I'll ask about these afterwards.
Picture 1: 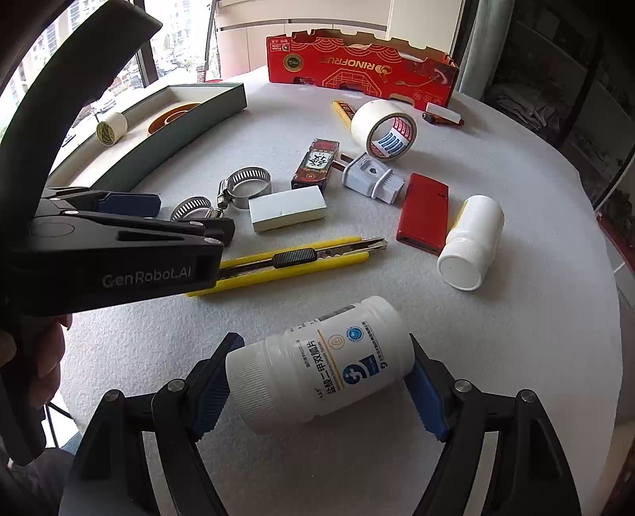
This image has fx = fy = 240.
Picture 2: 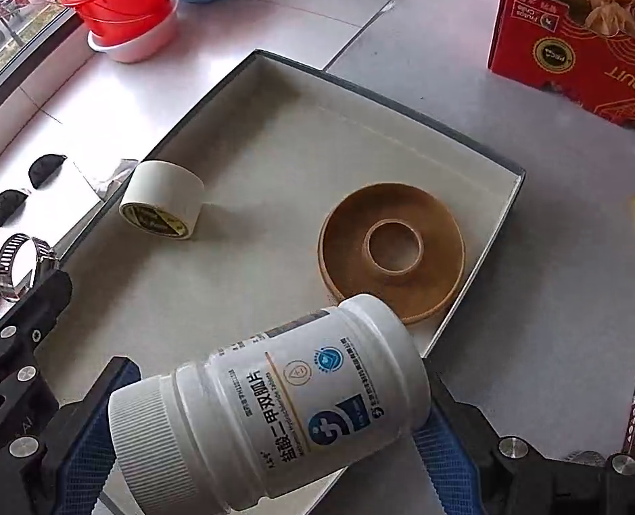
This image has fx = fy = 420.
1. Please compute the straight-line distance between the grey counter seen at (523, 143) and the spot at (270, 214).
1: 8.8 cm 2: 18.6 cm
2
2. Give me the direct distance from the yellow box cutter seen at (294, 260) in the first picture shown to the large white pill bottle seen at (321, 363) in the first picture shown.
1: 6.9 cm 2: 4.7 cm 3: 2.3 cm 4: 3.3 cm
1
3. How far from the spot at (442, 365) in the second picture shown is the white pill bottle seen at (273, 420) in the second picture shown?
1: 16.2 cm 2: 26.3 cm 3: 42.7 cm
1
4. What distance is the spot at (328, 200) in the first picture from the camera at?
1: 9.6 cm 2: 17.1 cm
2
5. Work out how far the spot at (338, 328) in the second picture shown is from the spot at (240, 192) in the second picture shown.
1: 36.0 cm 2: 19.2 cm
2
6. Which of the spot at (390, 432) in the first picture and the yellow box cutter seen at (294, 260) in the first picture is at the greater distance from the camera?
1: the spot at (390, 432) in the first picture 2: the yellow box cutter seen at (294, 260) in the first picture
2
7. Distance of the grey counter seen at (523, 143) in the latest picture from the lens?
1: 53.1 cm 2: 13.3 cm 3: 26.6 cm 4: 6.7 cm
3
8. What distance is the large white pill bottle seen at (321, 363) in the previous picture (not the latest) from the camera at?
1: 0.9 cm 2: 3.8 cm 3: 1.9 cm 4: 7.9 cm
4
